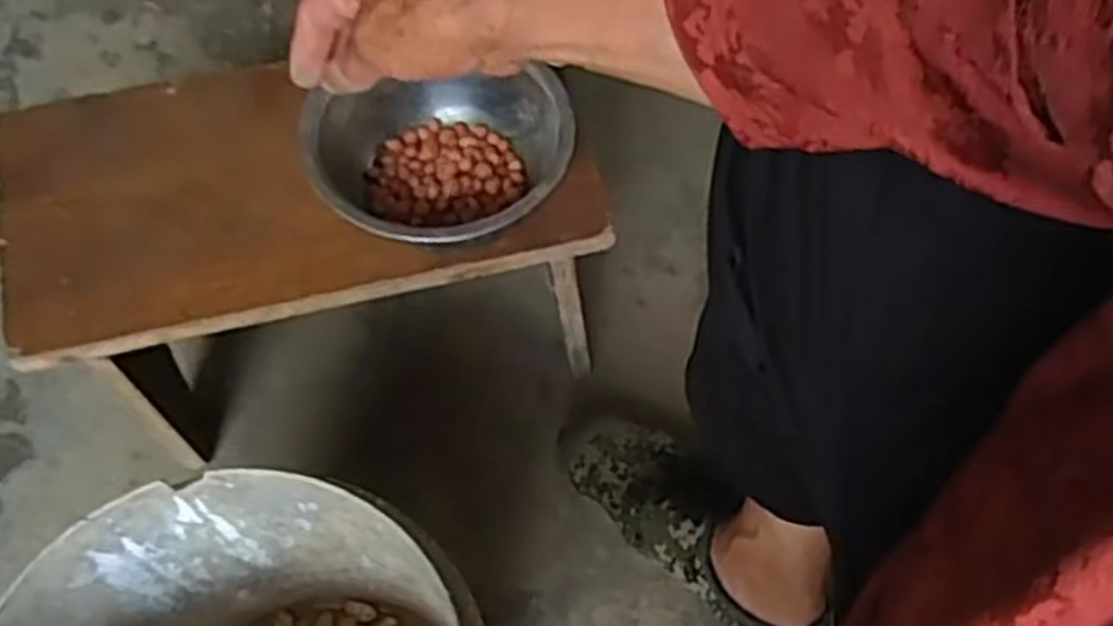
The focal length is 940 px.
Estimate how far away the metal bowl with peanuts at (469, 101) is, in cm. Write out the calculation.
Edges: (308, 170), (576, 141)
True size: about 17.4 cm
Size in the image = sqrt((576 - 308)^2 + (170 - 141)^2) = 270 px
Depth = focal length * true size / size in the image = 940 * 17.4 / 270 = 60.6 cm
